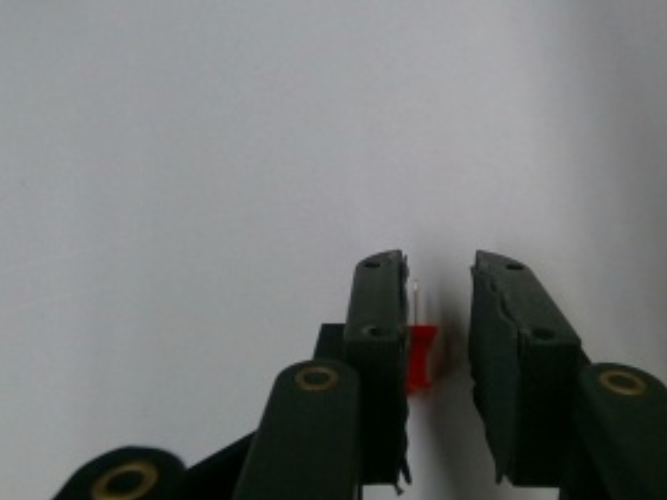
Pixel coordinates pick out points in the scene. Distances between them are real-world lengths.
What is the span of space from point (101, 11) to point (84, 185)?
0.183ft

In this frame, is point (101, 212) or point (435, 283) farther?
point (101, 212)

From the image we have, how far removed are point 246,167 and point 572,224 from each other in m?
0.080

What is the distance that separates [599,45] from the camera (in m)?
0.127

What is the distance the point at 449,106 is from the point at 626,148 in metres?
0.043

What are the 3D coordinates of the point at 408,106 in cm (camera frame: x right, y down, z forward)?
(1.9, -3.6, 13.3)

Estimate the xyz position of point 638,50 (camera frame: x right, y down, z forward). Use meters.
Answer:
(0.075, -0.049, 0.124)

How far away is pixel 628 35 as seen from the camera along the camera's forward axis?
12.6 cm

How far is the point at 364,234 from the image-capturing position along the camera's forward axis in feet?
0.414

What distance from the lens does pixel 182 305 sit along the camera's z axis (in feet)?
0.431

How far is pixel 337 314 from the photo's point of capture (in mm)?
119

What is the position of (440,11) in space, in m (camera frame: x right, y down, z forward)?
(0.029, -0.063, 0.140)

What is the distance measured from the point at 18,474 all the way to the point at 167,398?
0.039 metres

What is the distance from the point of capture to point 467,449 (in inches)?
4.24

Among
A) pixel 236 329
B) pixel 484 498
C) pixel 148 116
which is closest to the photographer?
pixel 484 498

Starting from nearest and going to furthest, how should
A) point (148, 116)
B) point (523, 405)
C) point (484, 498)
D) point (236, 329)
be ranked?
point (523, 405), point (484, 498), point (236, 329), point (148, 116)

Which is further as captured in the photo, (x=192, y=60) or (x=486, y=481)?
(x=192, y=60)

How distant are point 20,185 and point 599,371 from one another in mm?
150

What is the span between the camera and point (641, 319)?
107 millimetres

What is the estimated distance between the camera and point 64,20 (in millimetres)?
166

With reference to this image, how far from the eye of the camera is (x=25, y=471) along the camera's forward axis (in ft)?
0.420

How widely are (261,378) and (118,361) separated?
36 mm

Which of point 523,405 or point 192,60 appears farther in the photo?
point 192,60
